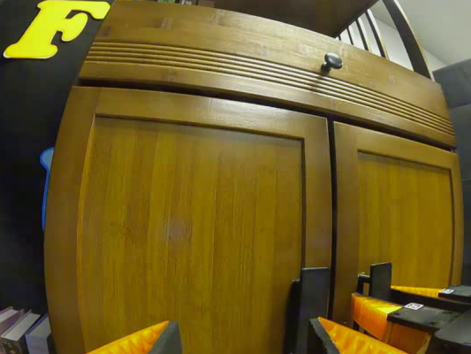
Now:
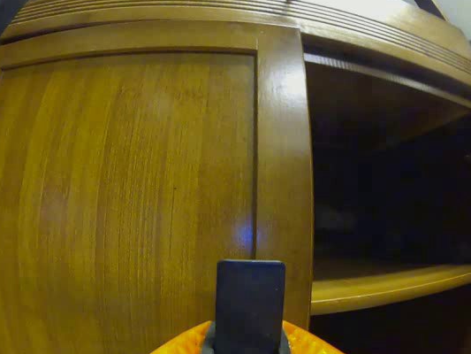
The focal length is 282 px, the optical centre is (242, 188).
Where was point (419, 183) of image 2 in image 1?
hidden
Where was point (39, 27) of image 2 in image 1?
[124, 75]
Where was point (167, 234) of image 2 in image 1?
[257, 252]
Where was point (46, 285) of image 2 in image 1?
[167, 295]
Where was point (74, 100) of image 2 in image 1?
[183, 156]
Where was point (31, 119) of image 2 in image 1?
[143, 168]
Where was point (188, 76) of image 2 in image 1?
[265, 146]
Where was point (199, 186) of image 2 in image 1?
[276, 222]
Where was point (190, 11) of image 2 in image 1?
[258, 85]
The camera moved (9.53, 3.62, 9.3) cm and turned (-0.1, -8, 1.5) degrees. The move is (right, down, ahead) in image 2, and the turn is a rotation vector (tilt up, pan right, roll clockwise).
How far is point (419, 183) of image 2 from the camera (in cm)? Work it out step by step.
In image 1: hidden, so can't triangulate
Depth by eye ≈ 38.7 cm
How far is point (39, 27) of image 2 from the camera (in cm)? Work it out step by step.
In image 1: (124, 75)
Lens distortion: too large to triangulate
Depth by eye ≈ 16.0 cm
